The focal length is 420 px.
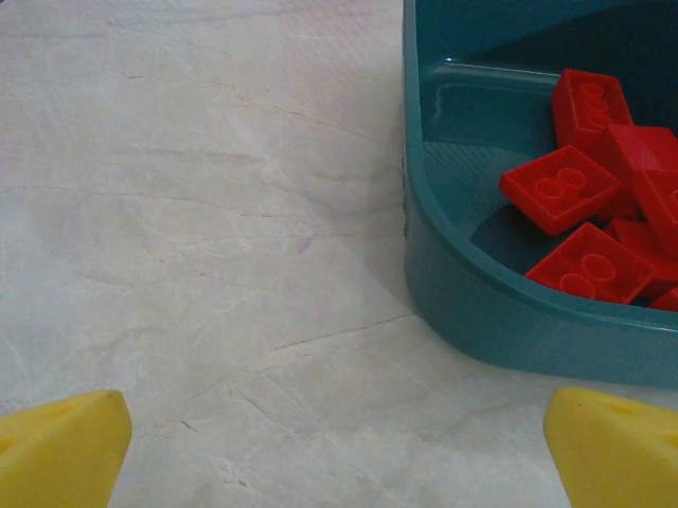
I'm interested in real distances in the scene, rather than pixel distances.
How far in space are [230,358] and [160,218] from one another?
82 mm

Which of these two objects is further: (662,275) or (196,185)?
(196,185)

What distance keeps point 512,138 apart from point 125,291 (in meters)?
0.223

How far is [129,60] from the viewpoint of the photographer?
0.925ft

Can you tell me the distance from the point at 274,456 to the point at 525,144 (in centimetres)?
21.5

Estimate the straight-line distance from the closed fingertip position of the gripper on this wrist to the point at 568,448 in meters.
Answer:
0.049

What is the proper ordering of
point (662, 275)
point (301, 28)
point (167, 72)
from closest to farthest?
point (662, 275) → point (167, 72) → point (301, 28)

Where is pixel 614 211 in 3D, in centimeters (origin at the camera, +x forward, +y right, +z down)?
(19.0, 13.0, -2.0)

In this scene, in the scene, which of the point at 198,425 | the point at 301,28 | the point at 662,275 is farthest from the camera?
the point at 301,28

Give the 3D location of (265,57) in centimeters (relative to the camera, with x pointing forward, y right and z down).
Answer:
(29.2, -4.8, -14.0)

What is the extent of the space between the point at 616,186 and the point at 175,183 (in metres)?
0.210

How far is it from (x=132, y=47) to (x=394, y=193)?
223 millimetres

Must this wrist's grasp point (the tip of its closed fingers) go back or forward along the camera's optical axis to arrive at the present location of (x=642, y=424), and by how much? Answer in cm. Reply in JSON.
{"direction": "back", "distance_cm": 2.2}

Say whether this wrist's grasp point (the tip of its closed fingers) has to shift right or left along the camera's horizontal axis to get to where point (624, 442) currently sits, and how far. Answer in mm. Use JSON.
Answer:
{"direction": "right", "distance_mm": 48}

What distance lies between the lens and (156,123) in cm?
24.1

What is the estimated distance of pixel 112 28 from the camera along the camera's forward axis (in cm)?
30.7

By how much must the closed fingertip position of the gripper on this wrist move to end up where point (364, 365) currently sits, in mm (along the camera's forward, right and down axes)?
(66, 11, 7)

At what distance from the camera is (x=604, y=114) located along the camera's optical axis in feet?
0.739

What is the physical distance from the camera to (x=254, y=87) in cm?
26.9

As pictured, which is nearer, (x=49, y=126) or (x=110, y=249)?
(x=110, y=249)

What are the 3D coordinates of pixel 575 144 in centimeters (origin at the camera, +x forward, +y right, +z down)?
(21.5, 12.7, -5.8)

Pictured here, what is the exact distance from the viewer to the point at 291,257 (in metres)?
0.188

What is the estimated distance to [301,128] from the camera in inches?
9.68

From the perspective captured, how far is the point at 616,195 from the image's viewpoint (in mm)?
189

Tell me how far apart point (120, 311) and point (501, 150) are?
214 mm

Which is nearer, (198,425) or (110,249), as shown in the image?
(198,425)

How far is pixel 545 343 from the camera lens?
0.126 meters
